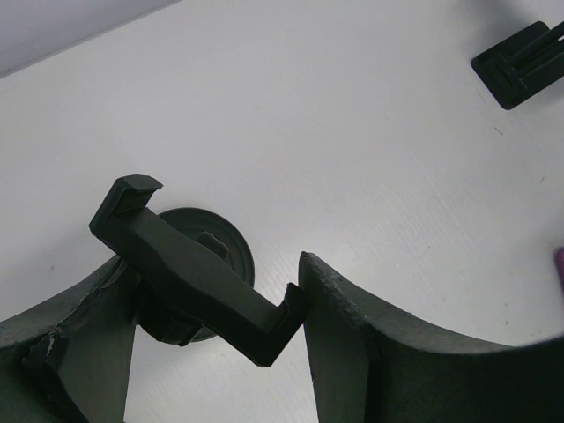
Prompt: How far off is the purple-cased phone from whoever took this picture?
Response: About 0.378 m.

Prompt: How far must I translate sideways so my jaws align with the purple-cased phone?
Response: Roughly 0.338 m to the right.

